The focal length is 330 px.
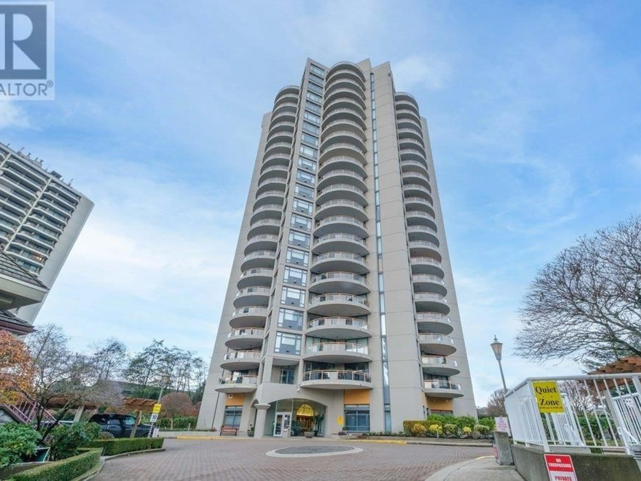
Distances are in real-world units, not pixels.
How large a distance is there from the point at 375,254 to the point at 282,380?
16.5 metres

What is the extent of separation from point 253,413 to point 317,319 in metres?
10.8

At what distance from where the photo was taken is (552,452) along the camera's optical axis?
5184 mm

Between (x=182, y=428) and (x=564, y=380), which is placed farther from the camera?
(x=182, y=428)

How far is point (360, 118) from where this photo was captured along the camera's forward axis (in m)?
48.2

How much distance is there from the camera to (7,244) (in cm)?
5836

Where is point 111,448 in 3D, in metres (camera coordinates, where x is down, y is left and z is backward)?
(9.20, 9.22, -14.86)

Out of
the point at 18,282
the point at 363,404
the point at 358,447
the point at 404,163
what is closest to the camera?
the point at 18,282

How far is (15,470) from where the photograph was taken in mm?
8815

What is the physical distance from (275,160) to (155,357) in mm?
38183

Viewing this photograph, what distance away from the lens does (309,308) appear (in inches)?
1352

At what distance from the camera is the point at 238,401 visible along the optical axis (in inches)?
1331

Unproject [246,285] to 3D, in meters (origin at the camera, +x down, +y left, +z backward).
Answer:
(5.40, 8.73, -39.62)

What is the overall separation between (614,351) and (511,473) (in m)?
5.73

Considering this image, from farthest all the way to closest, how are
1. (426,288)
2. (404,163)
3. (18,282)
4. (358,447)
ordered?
(404,163), (426,288), (358,447), (18,282)

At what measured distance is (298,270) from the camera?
36.8 m

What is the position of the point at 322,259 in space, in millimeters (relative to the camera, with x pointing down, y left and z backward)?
(2076, -307, -36167)

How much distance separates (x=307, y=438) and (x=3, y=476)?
2302 centimetres

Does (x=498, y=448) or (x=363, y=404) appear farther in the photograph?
(x=363, y=404)

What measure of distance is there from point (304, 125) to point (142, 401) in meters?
40.1

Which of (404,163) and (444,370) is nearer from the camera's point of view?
(444,370)

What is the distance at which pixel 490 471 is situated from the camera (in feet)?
26.7

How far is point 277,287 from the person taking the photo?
34.5 meters
